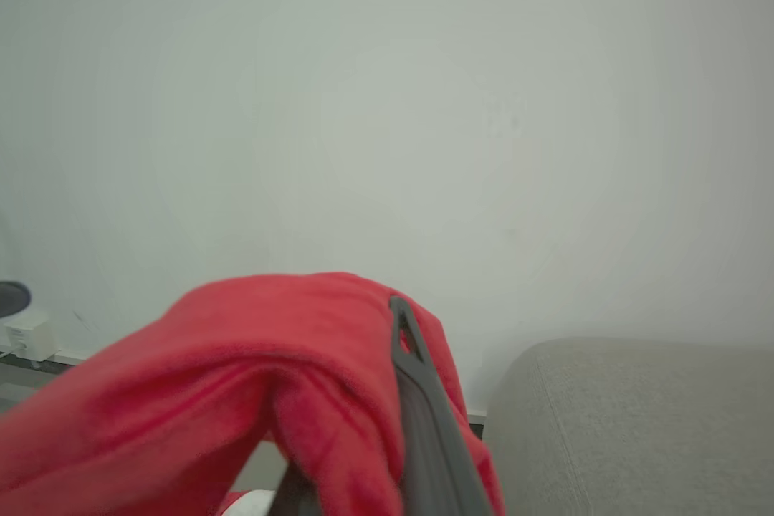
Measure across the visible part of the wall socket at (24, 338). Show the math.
Actual span ~ 9.9 cm
Opposite edges: (10, 343), (52, 331)
Apparent span = sqrt((52 - 10)**2 + (343 - 331)**2) = 44 px
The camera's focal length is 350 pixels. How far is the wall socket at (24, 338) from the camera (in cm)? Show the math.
Distance from the camera = focal length * actual span / apparent span = 350 * 9.9 / 44 = 78.8 cm
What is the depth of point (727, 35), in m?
0.400
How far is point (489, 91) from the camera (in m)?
0.473
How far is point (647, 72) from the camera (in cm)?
43.2
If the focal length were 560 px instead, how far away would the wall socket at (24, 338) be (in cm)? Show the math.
Distance from the camera = focal length * actual span / apparent span = 560 * 9.9 / 44 = 126.0 cm
